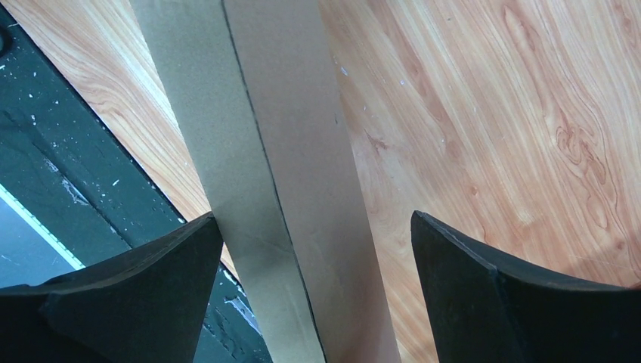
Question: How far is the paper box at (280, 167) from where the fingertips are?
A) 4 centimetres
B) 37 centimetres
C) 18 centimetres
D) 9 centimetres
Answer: A) 4 centimetres

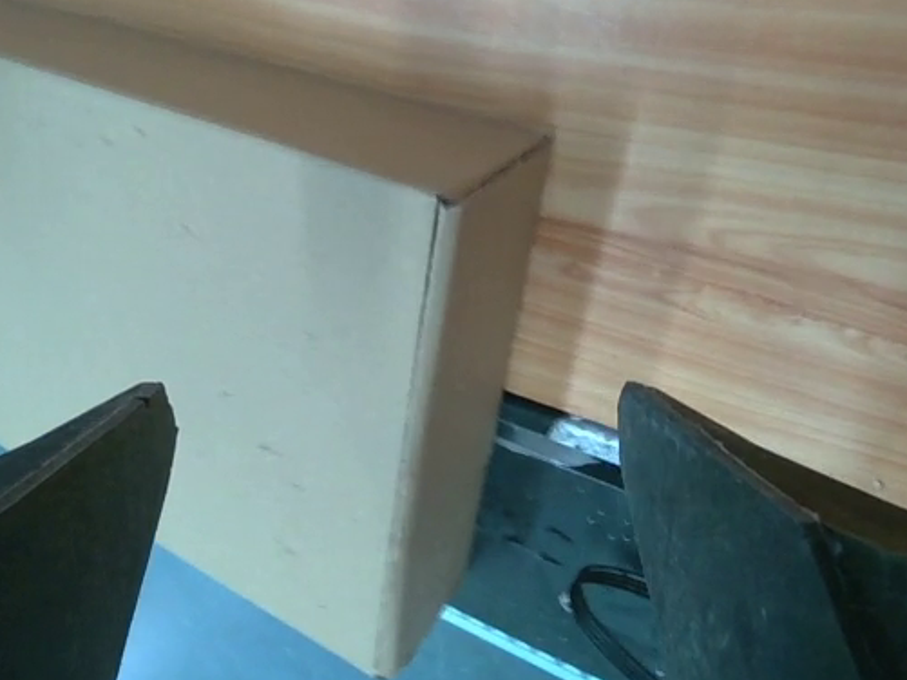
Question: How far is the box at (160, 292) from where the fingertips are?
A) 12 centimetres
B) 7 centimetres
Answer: A) 12 centimetres

